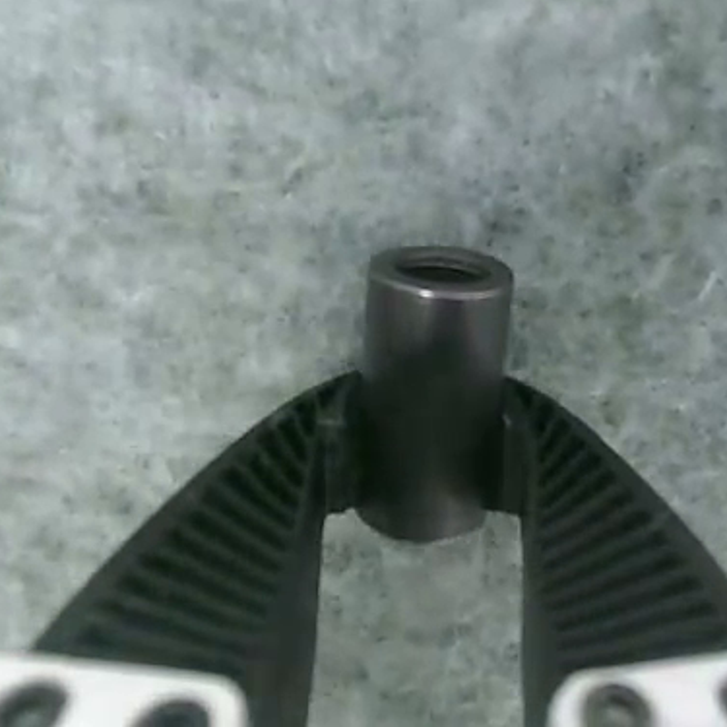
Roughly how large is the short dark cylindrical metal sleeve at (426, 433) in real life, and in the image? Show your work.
Real span ≈ 4.0 cm
Edge pixels: (417, 540), (443, 249)
Span in the image = √((443 - 417)² + (540 - 249)²) = 292 px
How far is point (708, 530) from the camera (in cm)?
14.2
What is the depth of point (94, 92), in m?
0.124
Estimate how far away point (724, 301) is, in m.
0.136
